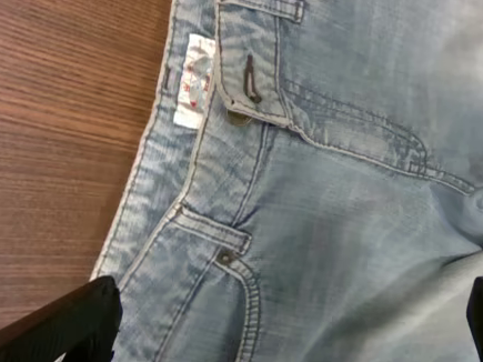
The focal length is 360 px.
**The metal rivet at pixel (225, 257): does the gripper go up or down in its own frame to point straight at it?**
down

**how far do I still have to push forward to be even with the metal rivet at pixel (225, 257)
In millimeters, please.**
106 mm

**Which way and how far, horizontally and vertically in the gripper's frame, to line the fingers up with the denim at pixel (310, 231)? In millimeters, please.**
right 10 mm; down 81 mm

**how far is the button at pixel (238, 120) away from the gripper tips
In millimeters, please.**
138 mm

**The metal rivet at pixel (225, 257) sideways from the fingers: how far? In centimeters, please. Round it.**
left 4 cm

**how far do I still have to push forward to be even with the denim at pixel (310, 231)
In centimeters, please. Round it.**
14 cm

